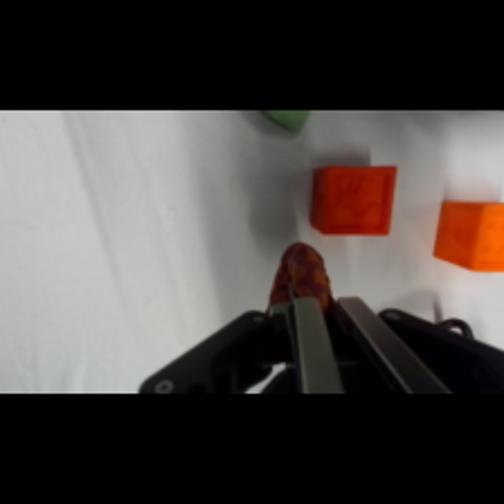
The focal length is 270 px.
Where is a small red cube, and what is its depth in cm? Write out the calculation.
Position in the image: (345, 201)
Edge pixels: (353, 167), (353, 232)
Size in pixels = 232 - 167 = 65 px
True size ~ 5.2 cm
Distance from the camera = focal length * true size / size in pixels = 270 * 5.2 / 65 = 21.6 cm
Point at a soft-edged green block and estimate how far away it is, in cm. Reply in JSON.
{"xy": [286, 122], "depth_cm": 23.7}
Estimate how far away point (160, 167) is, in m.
0.264
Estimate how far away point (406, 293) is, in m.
0.292
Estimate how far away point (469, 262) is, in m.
0.236
